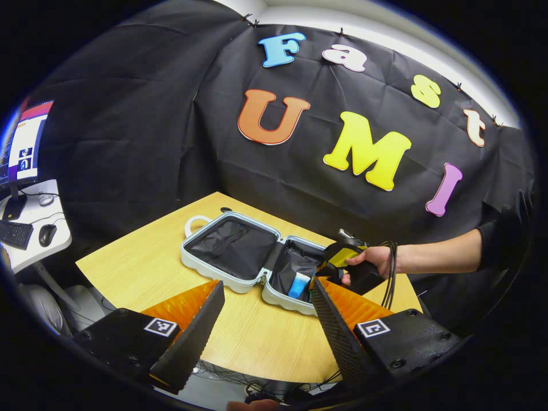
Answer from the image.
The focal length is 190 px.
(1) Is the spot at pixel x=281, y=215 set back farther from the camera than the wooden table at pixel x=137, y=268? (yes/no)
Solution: Yes
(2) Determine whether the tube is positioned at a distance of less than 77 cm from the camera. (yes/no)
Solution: Yes
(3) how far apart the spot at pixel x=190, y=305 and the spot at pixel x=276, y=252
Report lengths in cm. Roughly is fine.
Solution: 42 cm
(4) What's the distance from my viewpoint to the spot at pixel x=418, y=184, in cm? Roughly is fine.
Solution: 64 cm
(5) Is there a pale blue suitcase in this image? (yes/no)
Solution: Yes
